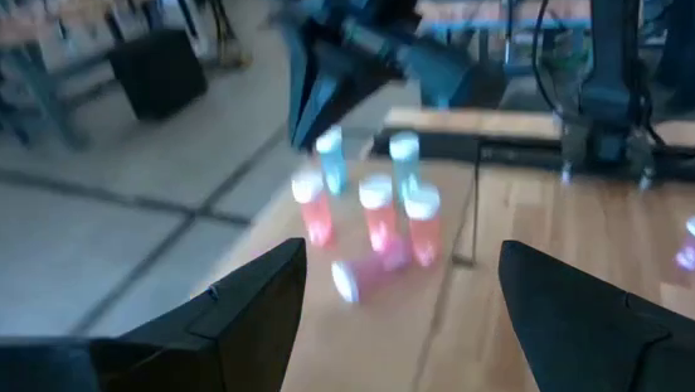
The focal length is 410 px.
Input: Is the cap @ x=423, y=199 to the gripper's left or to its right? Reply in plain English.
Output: Right, that's it.
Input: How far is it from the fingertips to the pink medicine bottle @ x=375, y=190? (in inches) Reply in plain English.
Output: My estimate: 8.4 inches.
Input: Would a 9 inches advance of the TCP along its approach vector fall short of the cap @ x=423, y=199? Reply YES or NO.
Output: NO
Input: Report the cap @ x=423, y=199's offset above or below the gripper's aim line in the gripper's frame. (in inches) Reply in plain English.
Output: The TCP, moving up or down in the gripper's frame to center on the cap @ x=423, y=199, needs to go 2.2 inches down.
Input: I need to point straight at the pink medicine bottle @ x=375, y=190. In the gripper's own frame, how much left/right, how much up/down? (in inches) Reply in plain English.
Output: It's 0.4 inches left and 2.2 inches down in the gripper's frame.
